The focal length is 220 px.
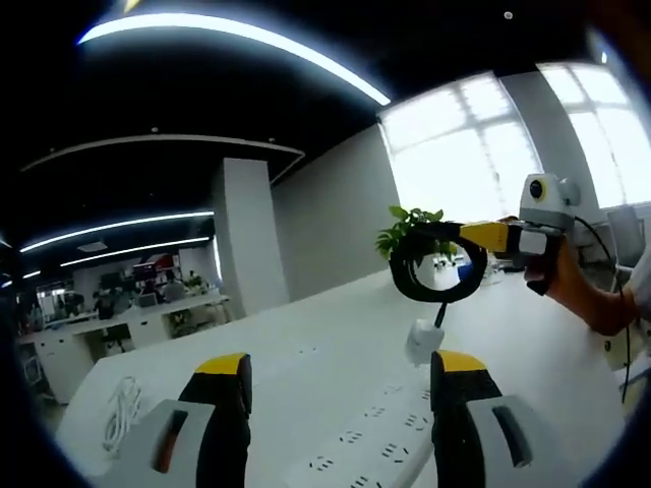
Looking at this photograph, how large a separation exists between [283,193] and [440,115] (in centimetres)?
281.8

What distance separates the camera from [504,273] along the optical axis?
26.35 inches

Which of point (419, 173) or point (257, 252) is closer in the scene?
point (419, 173)

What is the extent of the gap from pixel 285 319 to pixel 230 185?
2342 millimetres

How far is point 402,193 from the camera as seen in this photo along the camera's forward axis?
90.41 inches

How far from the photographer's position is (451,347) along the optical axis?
0.33 metres

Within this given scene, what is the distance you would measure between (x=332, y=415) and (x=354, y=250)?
2590mm

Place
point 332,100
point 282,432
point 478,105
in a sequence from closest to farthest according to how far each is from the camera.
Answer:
point 282,432 → point 478,105 → point 332,100

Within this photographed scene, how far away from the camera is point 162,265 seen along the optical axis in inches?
144.12

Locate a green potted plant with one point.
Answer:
(395,240)

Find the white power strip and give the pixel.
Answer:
(372, 446)

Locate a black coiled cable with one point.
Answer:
(432,272)

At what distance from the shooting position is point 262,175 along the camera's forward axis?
277.9 centimetres

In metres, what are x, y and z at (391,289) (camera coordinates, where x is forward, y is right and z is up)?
(0.955, 0.256, -0.150)

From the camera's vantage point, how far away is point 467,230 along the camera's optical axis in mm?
164

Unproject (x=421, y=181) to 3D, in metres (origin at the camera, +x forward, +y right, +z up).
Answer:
(2.140, 0.957, 0.834)

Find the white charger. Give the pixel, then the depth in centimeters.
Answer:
[422, 341], 22.5 centimeters

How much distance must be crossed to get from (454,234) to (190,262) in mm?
5347

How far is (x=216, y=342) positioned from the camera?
0.59 meters

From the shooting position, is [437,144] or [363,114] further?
[363,114]

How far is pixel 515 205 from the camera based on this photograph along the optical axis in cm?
152.1
